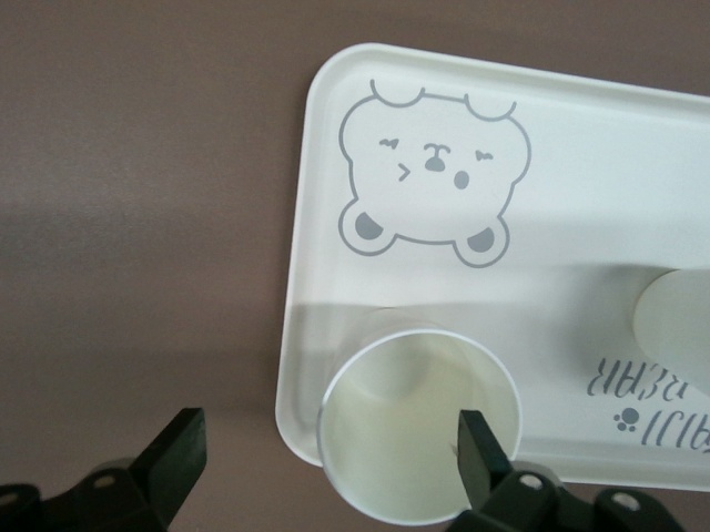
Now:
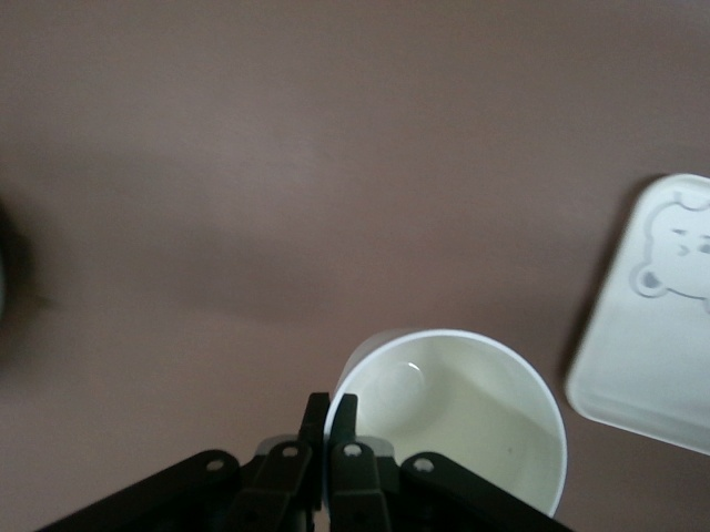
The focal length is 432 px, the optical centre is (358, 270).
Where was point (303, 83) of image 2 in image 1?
out of view
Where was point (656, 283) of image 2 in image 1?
[375, 229]
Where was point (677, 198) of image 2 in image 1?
[371, 90]
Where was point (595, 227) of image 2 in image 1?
[263, 156]
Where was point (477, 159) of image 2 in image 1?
[37, 66]
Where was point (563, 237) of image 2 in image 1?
[216, 180]
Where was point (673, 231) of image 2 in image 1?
[380, 142]
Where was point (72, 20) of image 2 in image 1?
out of view
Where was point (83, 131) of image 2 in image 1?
out of view
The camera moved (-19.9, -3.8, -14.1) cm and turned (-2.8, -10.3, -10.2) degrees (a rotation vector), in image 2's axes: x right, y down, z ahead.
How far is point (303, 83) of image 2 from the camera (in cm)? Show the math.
Same point in image 1: out of view, so can't triangulate
Estimated depth ≈ 37.4 cm
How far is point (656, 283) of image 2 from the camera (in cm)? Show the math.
Same point in image 1: (375, 229)
Lens distortion: small
Without the rotation = (375, 229) rotated by (2.8, 10.3, 10.2) degrees = (463, 217)
Disparity in x = 463 − 656 = -193 px
Pixels from centre = 463 − 358 = 105 px
Depth = (focal length × move right − pixels from centre × move ahead) / disparity = (432 × (-19.9) − 105 × (-14.1)) / (-193) = (-8596.8 − (-1480.5)) / (-193) = -7116.3 / (-193) = 36.9 cm
